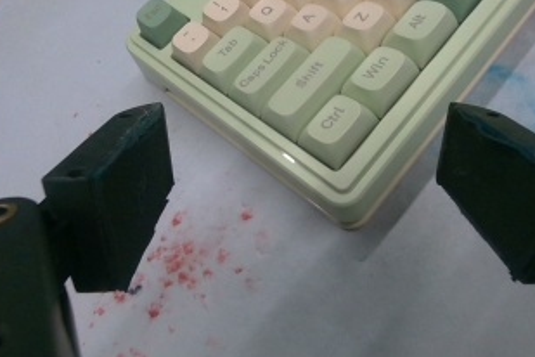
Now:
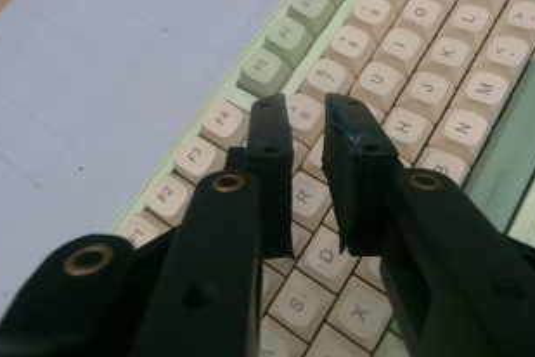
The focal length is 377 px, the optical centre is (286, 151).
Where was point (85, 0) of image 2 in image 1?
out of view
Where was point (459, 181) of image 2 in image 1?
out of view
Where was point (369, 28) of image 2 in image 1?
out of view
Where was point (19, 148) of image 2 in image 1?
out of view
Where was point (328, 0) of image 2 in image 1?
out of view
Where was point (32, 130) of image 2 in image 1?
out of view
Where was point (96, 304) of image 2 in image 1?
on the gripper
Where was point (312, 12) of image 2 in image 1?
out of view
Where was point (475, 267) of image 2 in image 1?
on the gripper
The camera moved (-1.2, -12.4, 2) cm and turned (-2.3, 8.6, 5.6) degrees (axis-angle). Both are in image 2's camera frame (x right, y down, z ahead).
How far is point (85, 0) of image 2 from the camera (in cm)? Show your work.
Same point in image 1: out of view, so can't triangulate
Estimated depth ~ 27.1 cm
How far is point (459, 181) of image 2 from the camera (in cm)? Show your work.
Same point in image 1: out of view, so can't triangulate
Estimated depth ~ 13.3 cm
